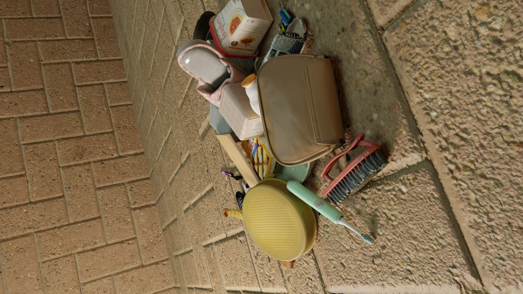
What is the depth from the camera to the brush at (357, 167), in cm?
63.6
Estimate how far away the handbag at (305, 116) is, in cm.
69.8
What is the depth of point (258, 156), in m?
0.903
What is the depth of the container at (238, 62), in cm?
96.2
